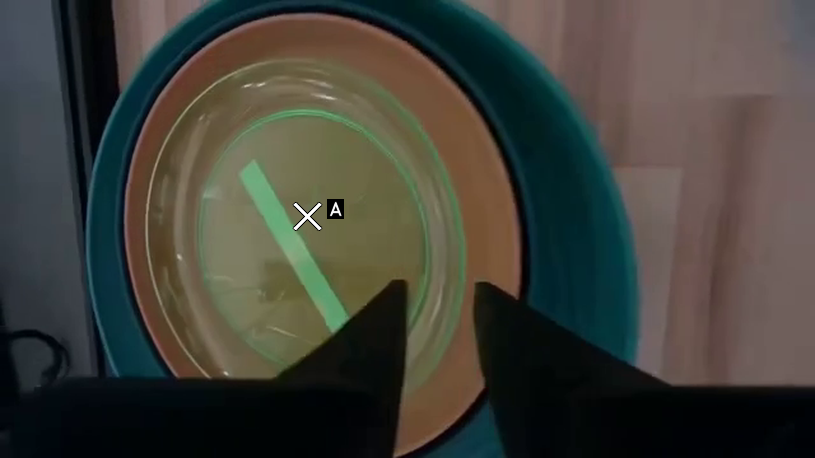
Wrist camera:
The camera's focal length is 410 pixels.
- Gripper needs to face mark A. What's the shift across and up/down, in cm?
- 5.4 cm to the left and 0.3 cm up
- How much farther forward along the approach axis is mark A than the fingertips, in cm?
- 6.9 cm
